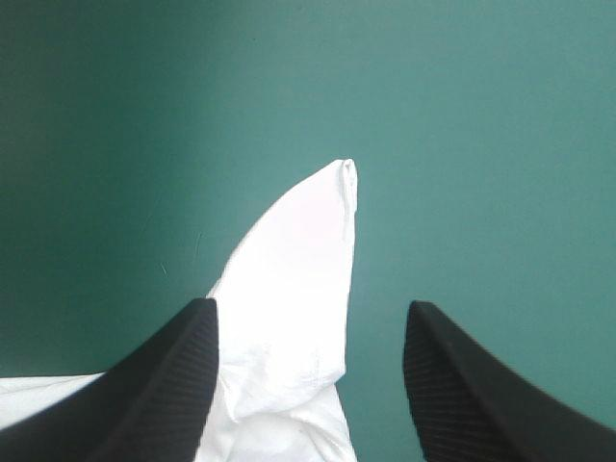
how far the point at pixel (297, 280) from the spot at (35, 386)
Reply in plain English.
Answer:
Looks like 7.8 inches.
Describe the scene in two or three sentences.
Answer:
A piece of white cloth lies on a plain dark green surface, with one part pointing up toward the middle of the view and more cloth running off the bottom and lower left. Two dark, blurry gripper fingers reach in from the bottom, one on either side of the raised part of the cloth. The rest of the green surface is empty.
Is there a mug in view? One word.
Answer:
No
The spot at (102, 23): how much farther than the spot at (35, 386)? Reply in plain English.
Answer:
2.8 inches behind.
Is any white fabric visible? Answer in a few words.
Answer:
Yes, near the bottom.
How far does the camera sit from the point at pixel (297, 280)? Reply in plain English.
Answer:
The depth is 13.9 inches.
